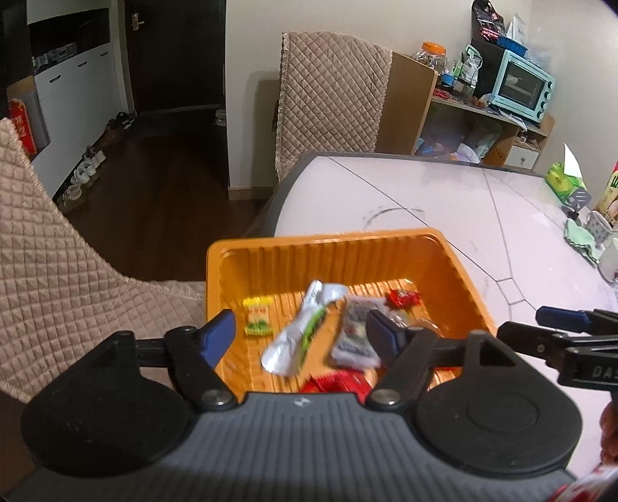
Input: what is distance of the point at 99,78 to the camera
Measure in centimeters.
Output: About 169 centimeters.
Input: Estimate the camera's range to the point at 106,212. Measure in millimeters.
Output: About 1447 millimeters.
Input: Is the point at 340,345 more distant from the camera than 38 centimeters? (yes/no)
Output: No.
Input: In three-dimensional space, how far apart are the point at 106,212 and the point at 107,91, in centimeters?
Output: About 140 centimeters.
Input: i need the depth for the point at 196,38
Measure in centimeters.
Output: About 201 centimeters.
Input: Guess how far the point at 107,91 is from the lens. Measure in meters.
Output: About 1.89 meters.
